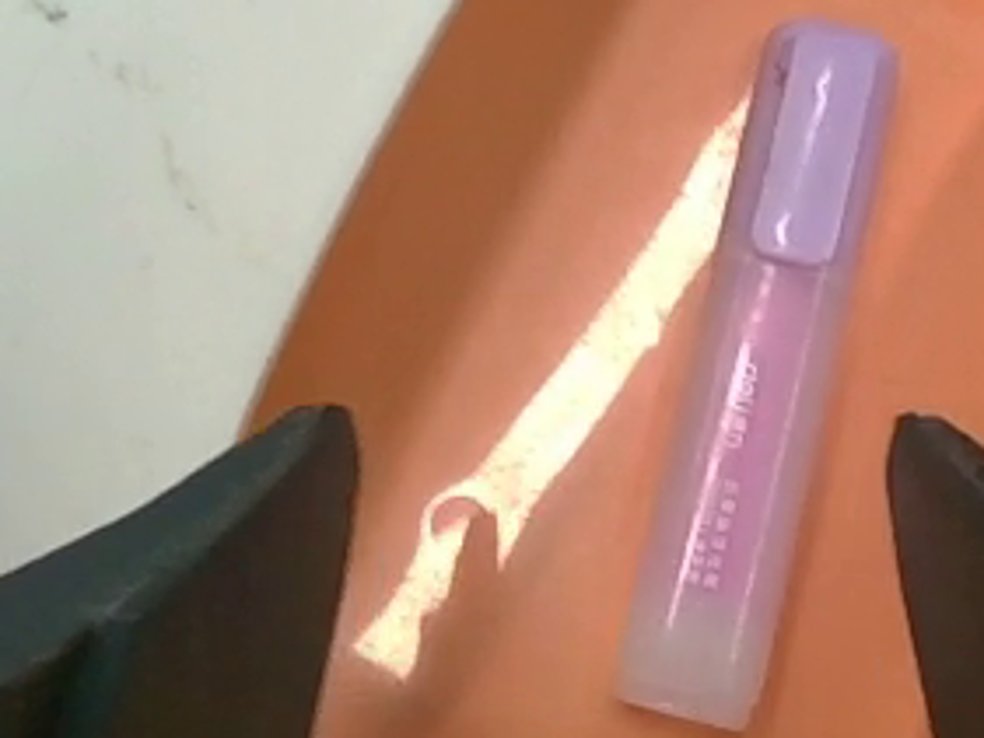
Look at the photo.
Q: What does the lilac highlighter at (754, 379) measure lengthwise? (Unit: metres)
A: 0.116 m
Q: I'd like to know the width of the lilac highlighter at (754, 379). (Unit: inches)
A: 0.8 in
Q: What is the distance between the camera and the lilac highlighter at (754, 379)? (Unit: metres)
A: 0.219 m
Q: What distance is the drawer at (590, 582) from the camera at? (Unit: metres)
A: 0.223 m
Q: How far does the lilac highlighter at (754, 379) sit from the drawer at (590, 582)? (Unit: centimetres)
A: 4.3 cm
